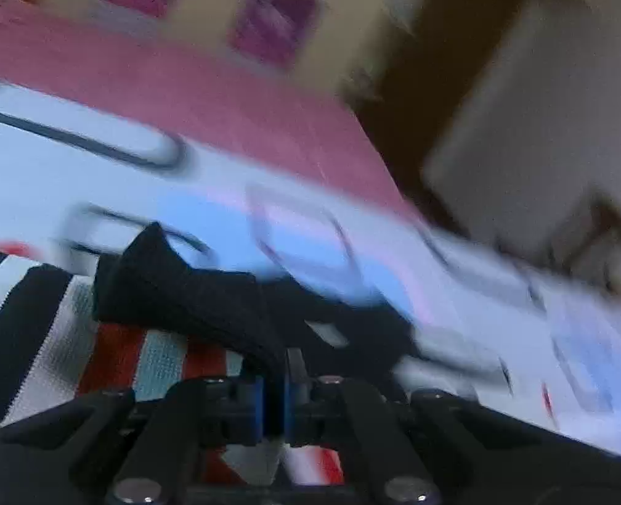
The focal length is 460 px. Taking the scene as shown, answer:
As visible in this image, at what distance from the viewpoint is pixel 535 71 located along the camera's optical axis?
2.781 meters

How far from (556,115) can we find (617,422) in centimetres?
265.3

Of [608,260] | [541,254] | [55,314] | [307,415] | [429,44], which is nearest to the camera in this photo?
[307,415]

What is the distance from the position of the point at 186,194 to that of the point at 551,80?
305.6 centimetres

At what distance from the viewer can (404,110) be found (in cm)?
311.2

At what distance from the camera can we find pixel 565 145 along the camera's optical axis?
246.6cm

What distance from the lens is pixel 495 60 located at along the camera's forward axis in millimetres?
3011

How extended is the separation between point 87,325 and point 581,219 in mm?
2616

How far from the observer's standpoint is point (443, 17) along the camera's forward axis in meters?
2.721

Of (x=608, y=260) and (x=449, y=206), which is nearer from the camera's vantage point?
(x=608, y=260)

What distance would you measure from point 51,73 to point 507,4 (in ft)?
9.970

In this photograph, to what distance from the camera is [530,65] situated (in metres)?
2.829

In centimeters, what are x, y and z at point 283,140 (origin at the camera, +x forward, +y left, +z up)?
(132.9, 7.7, 33.2)

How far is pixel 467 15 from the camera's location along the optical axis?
2.739 metres

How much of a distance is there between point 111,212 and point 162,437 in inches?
10.74

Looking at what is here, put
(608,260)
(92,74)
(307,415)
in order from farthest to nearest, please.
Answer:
(608,260), (92,74), (307,415)

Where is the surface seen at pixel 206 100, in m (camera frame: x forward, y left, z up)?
(1.305, 0.310, 0.461)

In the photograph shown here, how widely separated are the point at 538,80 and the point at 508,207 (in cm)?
95.0

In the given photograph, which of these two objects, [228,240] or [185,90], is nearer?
[228,240]

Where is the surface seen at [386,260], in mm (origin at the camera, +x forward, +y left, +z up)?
(488, -82, -9)

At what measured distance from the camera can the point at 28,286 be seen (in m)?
0.213

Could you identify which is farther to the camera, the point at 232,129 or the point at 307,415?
the point at 232,129

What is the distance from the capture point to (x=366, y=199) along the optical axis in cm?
128.5
